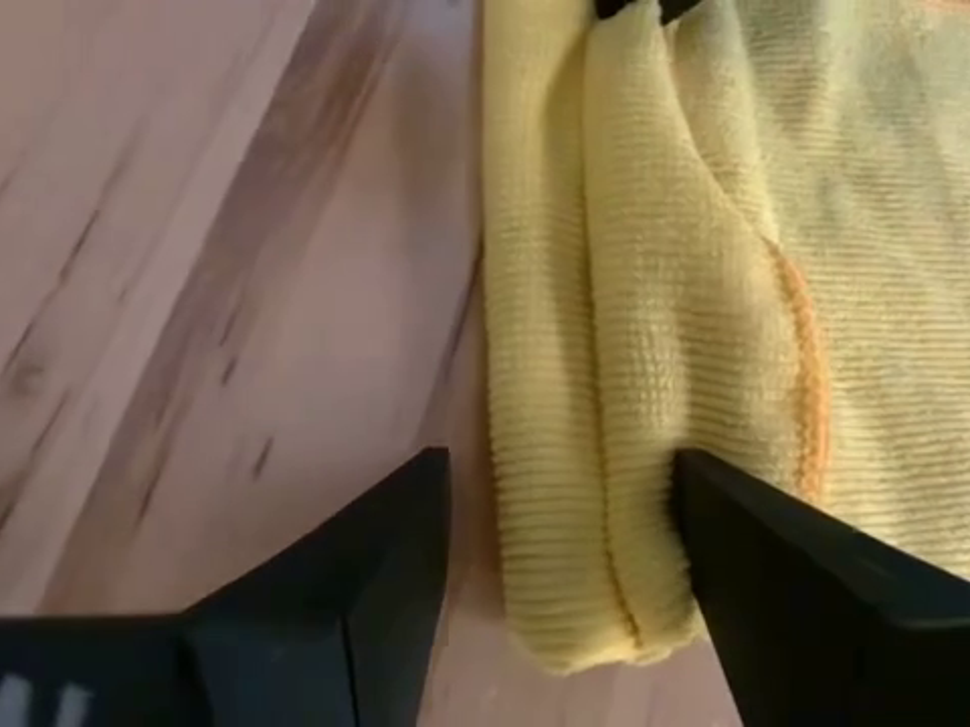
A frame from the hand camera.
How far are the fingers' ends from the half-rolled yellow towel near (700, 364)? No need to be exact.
around 0.03 metres
